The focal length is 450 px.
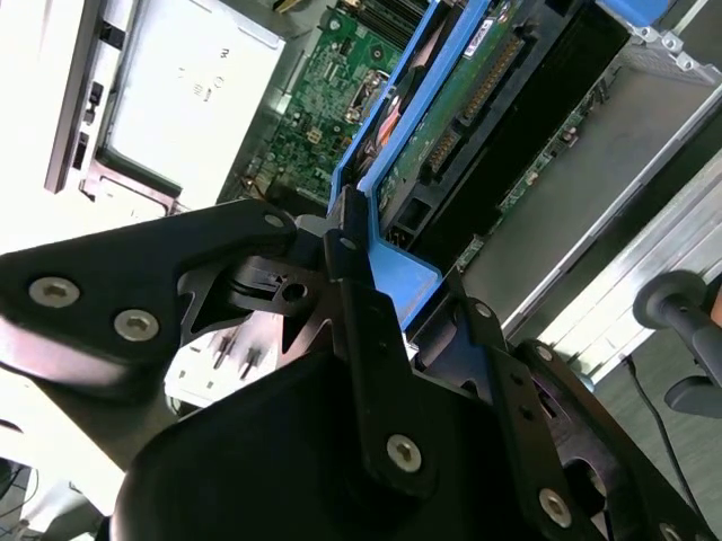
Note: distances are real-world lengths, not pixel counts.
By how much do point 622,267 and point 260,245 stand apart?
1.725 feet

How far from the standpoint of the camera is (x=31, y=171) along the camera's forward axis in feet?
0.94

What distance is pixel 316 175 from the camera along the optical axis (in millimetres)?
442

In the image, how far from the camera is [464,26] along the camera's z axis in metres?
0.13

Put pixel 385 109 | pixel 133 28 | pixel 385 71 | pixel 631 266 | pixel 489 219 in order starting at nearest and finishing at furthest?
pixel 489 219 < pixel 385 109 < pixel 133 28 < pixel 385 71 < pixel 631 266

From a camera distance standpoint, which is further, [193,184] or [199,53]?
[193,184]

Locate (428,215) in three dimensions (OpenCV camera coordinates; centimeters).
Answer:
(2.1, -1.6, 13.6)

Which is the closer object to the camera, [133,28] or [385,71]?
[133,28]

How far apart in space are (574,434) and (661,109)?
0.30 metres

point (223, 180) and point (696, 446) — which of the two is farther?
point (696, 446)

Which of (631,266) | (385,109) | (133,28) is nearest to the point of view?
(385,109)

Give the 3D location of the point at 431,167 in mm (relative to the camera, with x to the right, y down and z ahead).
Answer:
(21, -29, 131)

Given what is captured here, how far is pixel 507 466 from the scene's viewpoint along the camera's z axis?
0.07m

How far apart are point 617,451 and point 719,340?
19.59 inches

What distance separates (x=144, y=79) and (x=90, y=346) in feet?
0.84

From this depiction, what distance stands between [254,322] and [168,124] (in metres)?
0.31

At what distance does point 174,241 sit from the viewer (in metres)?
0.09

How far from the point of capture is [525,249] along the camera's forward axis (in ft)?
1.27

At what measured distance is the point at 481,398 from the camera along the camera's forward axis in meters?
0.09

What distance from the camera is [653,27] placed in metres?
0.25

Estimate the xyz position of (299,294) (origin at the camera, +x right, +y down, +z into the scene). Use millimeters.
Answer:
(-15, 7, 110)

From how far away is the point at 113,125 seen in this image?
11.02 inches

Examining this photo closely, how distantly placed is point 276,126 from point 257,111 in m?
0.14
